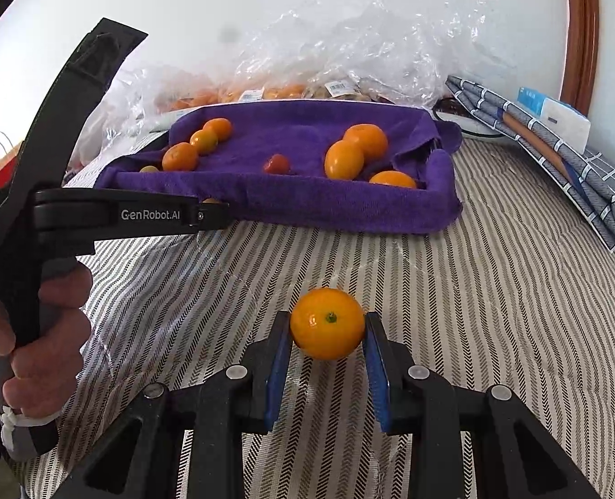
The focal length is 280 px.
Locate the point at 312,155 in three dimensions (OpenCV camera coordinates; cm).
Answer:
(0.4, -9.4, 26.8)

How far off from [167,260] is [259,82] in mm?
399

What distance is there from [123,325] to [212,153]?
22.5 centimetres

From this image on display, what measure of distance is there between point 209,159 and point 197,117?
0.410ft

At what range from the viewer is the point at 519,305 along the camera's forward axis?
0.439ft

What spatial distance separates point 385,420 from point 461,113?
1.320 feet

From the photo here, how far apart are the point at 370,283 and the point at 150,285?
149 millimetres

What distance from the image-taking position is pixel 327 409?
0.110 m

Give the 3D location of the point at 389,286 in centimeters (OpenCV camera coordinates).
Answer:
(4.8, 2.2, 15.8)

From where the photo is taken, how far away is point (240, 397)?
72mm

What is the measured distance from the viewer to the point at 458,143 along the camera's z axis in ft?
0.881

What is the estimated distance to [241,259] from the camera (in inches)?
7.26

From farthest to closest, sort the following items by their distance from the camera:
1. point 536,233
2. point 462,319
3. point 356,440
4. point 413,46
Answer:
point 413,46 → point 536,233 → point 462,319 → point 356,440

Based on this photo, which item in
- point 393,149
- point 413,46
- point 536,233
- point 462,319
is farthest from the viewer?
point 413,46

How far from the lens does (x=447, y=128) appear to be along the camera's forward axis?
0.274 meters

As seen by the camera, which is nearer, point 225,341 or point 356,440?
point 356,440

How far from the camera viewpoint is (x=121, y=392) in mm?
117

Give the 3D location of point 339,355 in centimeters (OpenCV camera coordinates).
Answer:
(1.2, 4.2, 10.4)

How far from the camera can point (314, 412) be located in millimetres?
110

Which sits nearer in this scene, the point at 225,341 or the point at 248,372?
the point at 248,372

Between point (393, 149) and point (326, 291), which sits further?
point (393, 149)

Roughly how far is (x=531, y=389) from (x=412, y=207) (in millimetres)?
132

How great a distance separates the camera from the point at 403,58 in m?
0.319
